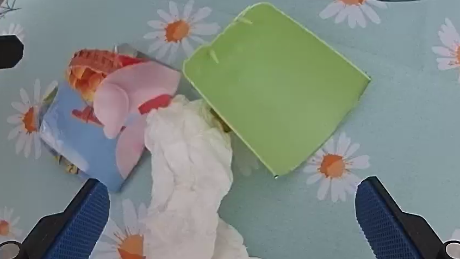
How far does the daisy tablecloth @ (419, 110) lie from the point of view of this shot?
about 18.9 centimetres

What's the minimum gripper opening that fits around the green plastic scoop @ (278, 82)?
about 8.9 centimetres

What is the depth value of the green plastic scoop @ (278, 82)?
about 18.8 centimetres

Give the depth of the crumpled white tissue @ (223, 229) relative to the camera.
about 16.1 centimetres

